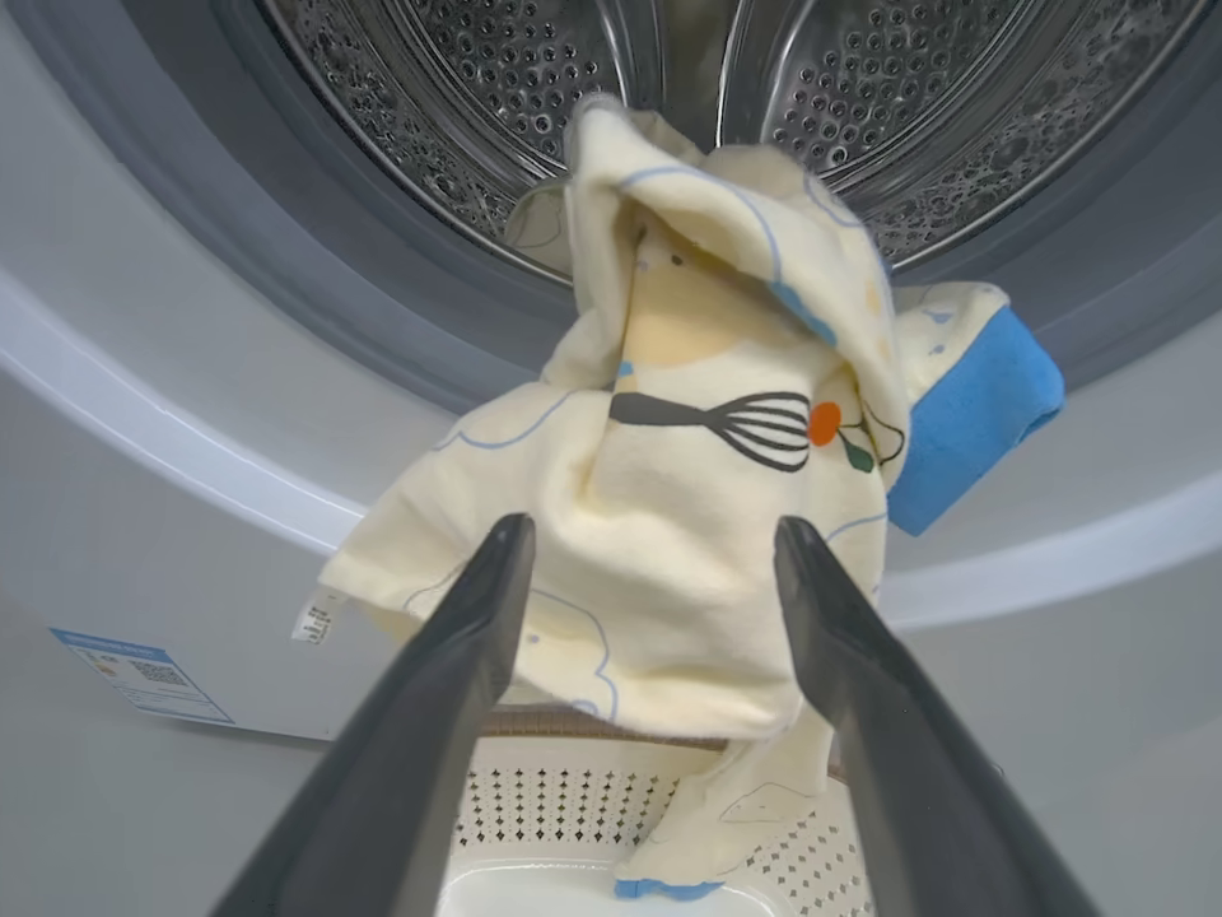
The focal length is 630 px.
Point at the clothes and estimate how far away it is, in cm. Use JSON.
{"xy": [681, 549], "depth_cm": 14.7}
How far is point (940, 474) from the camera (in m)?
0.176
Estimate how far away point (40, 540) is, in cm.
22.1
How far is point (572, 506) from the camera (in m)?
0.147
